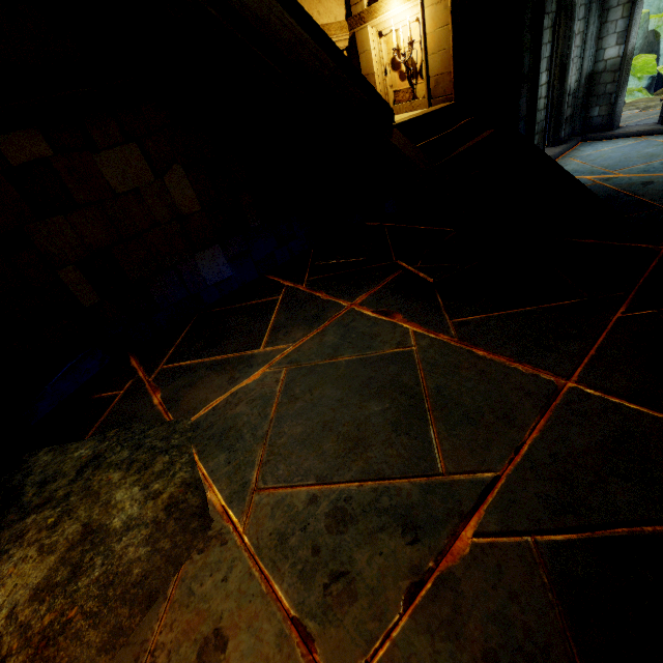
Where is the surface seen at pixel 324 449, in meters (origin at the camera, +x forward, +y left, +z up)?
(2.95, 0.06, -1.05)

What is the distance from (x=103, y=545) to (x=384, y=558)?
222 centimetres

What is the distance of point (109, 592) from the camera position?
7.69 feet

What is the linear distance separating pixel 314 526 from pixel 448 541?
36.5 inches

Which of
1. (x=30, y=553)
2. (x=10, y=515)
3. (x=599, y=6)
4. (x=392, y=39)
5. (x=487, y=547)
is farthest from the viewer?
(x=599, y=6)

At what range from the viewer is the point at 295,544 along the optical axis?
7.75 ft

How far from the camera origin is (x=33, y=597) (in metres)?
2.37

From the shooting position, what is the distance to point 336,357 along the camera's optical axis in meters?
3.94

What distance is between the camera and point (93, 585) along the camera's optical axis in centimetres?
239

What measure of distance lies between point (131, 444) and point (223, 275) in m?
3.48

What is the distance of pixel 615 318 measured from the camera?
10.8 feet

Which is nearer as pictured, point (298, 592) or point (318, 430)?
point (298, 592)

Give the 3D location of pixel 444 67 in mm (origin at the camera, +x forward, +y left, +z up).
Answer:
(5285, -1809, 4203)

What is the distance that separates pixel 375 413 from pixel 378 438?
0.28 meters

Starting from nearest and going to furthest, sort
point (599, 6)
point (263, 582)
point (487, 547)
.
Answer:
point (487, 547), point (263, 582), point (599, 6)

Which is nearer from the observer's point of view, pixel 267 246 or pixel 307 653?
pixel 307 653

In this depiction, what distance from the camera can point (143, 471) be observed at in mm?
3156

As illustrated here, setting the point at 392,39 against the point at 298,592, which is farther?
the point at 392,39

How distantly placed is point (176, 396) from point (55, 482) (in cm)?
136

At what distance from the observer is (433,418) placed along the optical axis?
9.56 feet

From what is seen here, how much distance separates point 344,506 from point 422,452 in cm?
74

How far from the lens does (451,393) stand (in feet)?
10.1

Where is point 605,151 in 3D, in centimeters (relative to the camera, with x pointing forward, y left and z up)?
(728, -602, 395)
